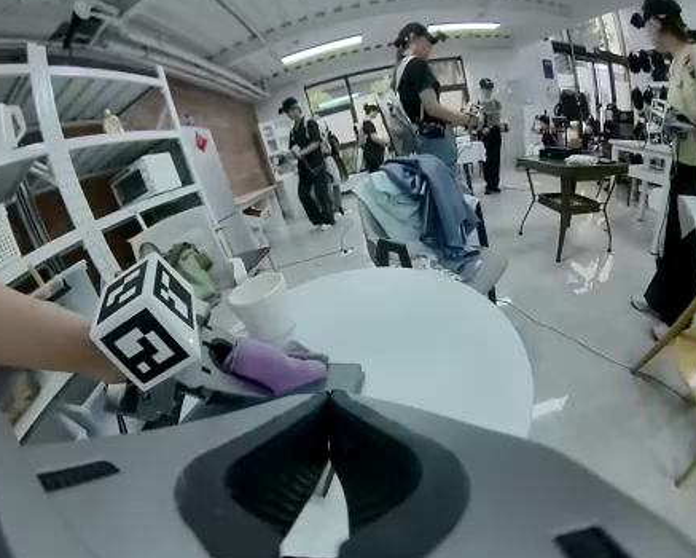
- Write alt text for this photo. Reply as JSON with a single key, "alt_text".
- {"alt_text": "Wide-angle view over a gripper toward a round white table, with several people in caps standing around a bright workshop-like room."}
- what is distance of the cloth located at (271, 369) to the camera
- Somewhere near 24.4cm.
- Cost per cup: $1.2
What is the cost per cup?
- $1.2
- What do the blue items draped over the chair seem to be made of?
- Fabric, possibly denim
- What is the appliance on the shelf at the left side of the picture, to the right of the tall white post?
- A white microwave
